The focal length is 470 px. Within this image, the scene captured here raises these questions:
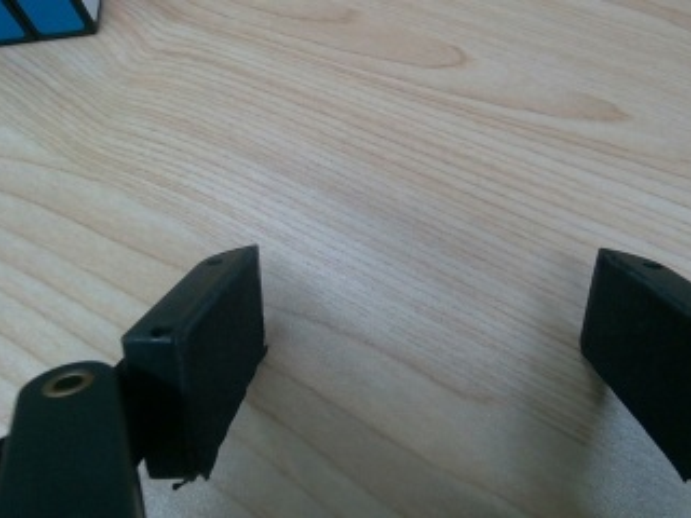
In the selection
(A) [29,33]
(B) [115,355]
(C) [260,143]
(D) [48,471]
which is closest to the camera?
(D) [48,471]

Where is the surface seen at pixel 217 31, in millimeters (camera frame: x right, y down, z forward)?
(-42, -76, 159)

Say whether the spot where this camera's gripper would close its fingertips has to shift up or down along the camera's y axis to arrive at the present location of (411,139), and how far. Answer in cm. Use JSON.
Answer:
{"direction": "up", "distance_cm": 4.0}

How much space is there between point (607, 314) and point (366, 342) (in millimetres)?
49

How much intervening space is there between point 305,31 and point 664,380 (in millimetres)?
143

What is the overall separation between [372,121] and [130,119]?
0.071 metres

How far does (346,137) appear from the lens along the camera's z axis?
13.3cm

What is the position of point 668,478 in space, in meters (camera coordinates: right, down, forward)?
(0.063, 0.043, 0.087)

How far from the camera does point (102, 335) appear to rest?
109mm

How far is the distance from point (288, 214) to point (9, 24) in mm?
115

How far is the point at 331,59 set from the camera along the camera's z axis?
0.149m

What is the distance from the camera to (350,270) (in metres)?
0.113

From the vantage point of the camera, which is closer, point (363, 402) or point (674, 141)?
point (363, 402)

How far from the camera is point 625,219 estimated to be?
4.51 inches

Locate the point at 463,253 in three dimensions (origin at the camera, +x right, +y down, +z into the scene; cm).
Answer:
(2.9, -0.1, 11.3)

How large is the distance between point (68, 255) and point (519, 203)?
4.48 inches

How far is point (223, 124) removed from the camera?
5.43 inches

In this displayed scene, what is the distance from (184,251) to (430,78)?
0.289 feet

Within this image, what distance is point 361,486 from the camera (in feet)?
0.296

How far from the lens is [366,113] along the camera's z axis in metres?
0.137

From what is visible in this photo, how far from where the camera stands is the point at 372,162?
0.128 metres

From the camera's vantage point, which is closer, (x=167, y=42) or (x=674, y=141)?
(x=674, y=141)

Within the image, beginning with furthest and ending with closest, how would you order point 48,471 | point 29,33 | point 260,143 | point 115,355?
point 29,33, point 260,143, point 115,355, point 48,471

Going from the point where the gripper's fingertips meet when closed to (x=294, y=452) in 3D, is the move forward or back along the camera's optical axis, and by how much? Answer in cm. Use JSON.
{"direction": "back", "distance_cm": 1.7}

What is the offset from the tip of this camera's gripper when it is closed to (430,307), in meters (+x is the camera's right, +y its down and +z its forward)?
(0.003, 0.005, -0.005)

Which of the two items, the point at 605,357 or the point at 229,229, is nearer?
the point at 605,357

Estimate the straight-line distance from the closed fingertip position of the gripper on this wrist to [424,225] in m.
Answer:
0.016
